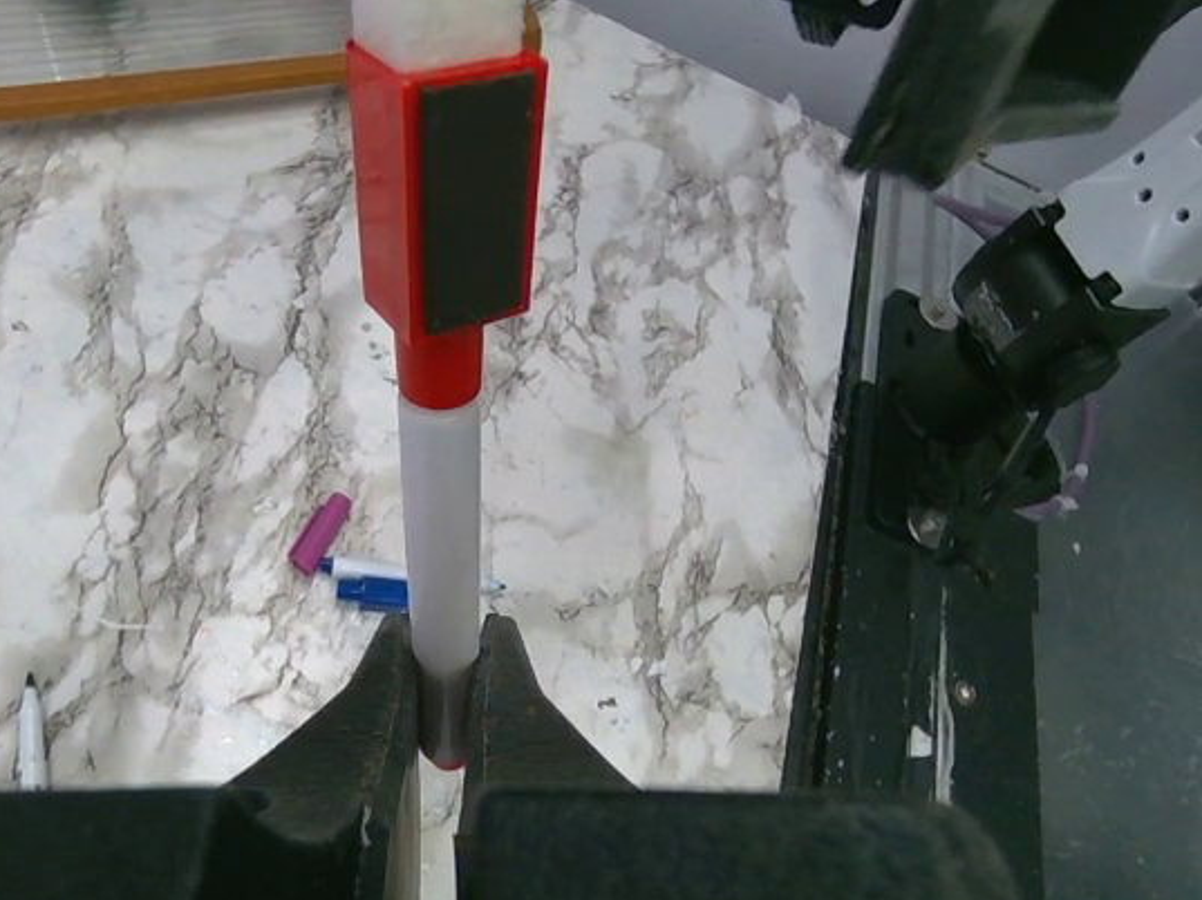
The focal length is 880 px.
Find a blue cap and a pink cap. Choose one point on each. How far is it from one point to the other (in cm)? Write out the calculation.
Blue cap: pixel (379, 594), depth ~ 39.1 cm
Pink cap: pixel (314, 542), depth ~ 39.5 cm
Difference in the image plane ~ 3.7 cm
Depth difference = 39.5 - 39.1 = 0.4 cm
Distance = sqrt(difference in the image plane**2 + depth difference**2) = sqrt(3.7**2 + 0.4**2) = 3.7 cm
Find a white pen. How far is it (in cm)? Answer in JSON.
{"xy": [30, 715], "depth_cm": 33.4}
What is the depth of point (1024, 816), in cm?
44.1
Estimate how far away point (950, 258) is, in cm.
64.5
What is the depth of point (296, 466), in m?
0.419
